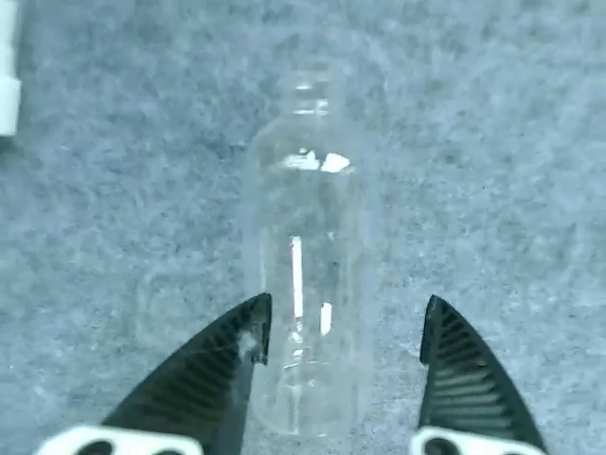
* **the point at [387, 206] depth value:** 151 millimeters.
* **the point at [279, 409] vs the point at [486, 135] nearer camera:** The point at [486, 135].
* **the point at [371, 389] depth value:** 172 millimeters.
* **the point at [107, 92] camera range:** 135 millimeters.
* **range to the point at [9, 204]:** 142 millimeters.
